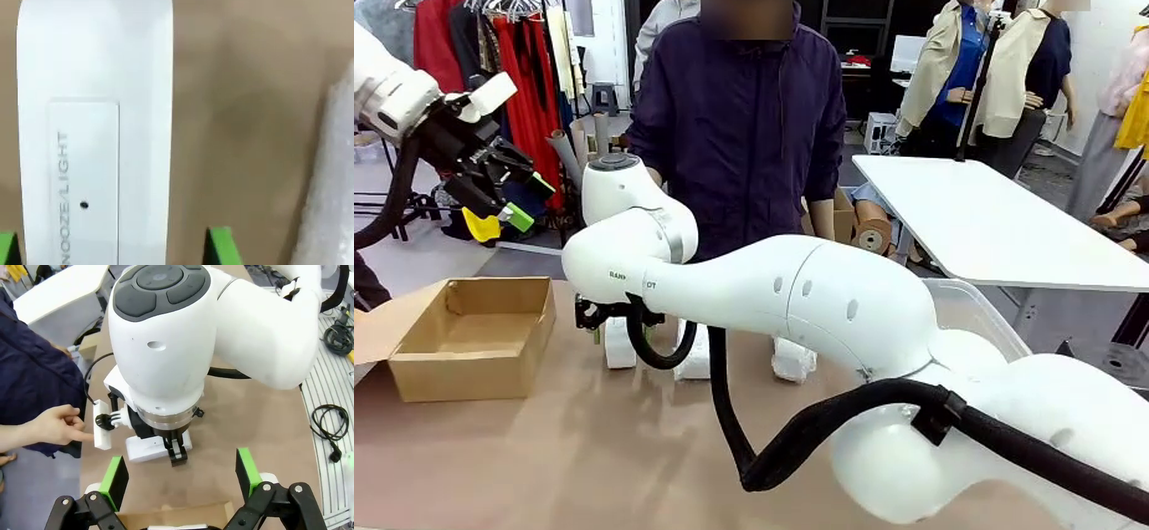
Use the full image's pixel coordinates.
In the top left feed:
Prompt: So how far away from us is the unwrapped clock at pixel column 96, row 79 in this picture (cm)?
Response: 11.4 centimeters

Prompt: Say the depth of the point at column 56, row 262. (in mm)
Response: 122 millimeters

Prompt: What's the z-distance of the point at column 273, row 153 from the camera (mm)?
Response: 203 millimeters

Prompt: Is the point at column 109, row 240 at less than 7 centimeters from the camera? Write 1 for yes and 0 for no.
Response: 0

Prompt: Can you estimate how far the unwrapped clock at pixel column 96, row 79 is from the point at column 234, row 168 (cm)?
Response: 10.8 centimeters

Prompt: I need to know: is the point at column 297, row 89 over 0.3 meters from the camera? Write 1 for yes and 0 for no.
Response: 0

